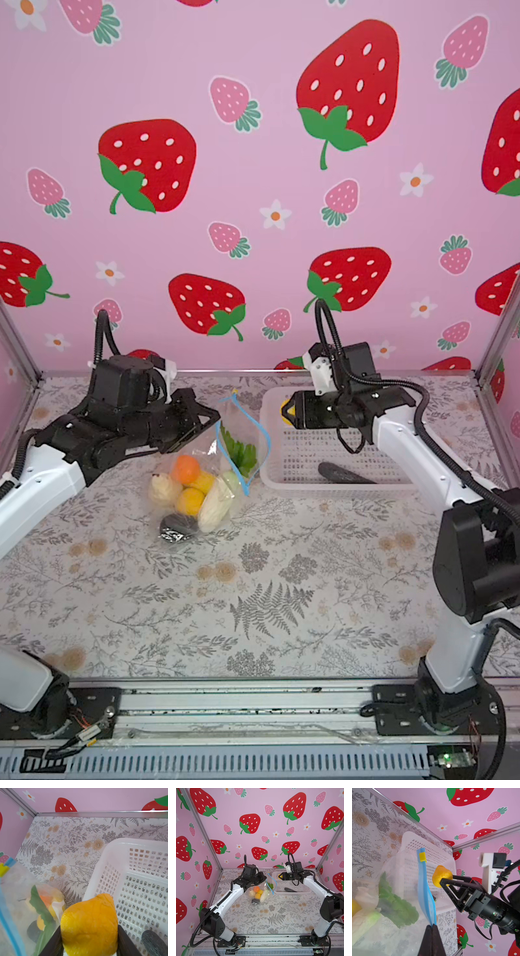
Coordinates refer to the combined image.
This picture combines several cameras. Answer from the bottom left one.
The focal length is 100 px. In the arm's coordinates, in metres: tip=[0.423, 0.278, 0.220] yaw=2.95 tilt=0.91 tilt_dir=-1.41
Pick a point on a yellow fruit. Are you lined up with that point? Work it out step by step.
Yellow fruit: pixel (89, 929)
Going straight down, the gripper lands at: (89, 931)
Gap right in the picture: about 0.008 m
Gap up in the picture: about 0.004 m
Picture right, in the arm's axes = (cos(yaw), sin(yaw)) = (cos(2.95), sin(2.95)) = (-0.982, 0.190)
Picture up, in the arm's axes = (-sin(yaw), cos(yaw)) = (-0.190, -0.982)
Move = gap right * picture right + gap up * picture up = 0.008 * (-0.982, 0.190) + 0.004 * (-0.190, -0.982) = (-0.009, -0.002) m
Goal = tip + move = (0.423, 0.278) + (-0.009, -0.002) = (0.414, 0.276) m
Length of the move = sqrt((-0.009)^2 + (-0.002)^2) = 0.009 m
Lined up (within 0.02 m)? 0.009 < 0.02, so yes
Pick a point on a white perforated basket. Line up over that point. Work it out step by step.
White perforated basket: pixel (150, 843)
Going straight down, the gripper lands at: (89, 931)
Gap right in the picture: about 0.085 m
Gap up in the picture: about 0.133 m
Picture right, in the arm's axes = (cos(yaw), sin(yaw)) = (cos(2.95), sin(2.95)) = (-0.982, 0.190)
Picture up, in the arm's axes = (-sin(yaw), cos(yaw)) = (-0.190, -0.982)
Move = gap right * picture right + gap up * picture up = 0.085 * (-0.982, 0.190) + 0.133 * (-0.190, -0.982) = (-0.109, -0.114) m
Goal = tip + move = (0.423, 0.278) + (-0.109, -0.114) = (0.314, 0.164) m
Length of the move = sqrt((-0.109)^2 + (-0.114)^2) = 0.158 m
Already lined up (within 0.02 m)? 0.158 >= 0.02, so no
